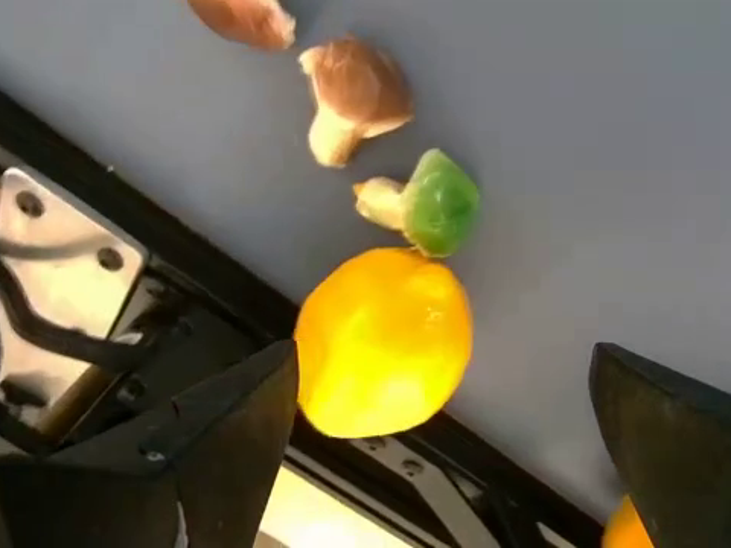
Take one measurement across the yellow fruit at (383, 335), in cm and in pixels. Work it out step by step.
True size ≈ 5.2 cm
Edges: (377, 250), (390, 432)
Size in pixels = √((390 - 377)² + (432 - 250)²) = 182 px
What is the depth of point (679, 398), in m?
0.08
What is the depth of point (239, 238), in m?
0.18
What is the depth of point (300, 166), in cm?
16.0
